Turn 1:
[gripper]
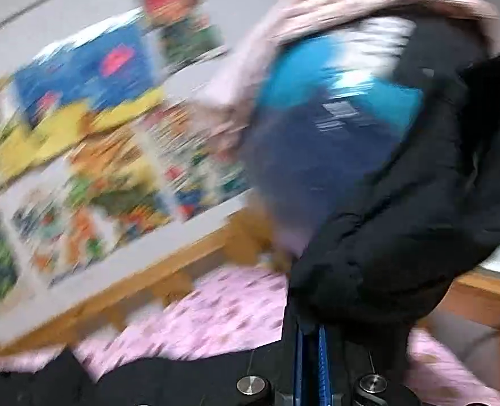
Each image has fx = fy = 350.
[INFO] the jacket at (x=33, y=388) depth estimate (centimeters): 45.2
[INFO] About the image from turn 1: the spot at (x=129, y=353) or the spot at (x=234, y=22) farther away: spot at (x=234, y=22)
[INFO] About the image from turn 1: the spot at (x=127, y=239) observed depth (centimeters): 109.1
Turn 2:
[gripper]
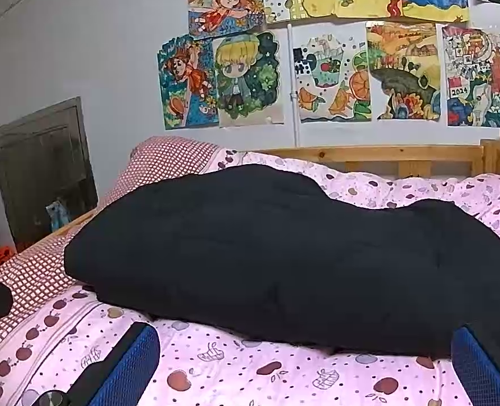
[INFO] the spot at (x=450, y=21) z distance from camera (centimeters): 96.4
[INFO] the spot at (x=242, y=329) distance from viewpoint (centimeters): 28.7
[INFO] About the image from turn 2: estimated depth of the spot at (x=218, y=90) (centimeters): 129.7
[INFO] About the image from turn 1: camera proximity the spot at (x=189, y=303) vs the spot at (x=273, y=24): spot at (x=273, y=24)
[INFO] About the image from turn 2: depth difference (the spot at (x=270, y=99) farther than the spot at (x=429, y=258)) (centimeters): 99.5
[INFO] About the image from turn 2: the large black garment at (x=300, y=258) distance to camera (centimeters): 27.4
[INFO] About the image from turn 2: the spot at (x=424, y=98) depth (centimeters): 108.3
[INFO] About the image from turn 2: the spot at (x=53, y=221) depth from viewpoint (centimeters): 177.1
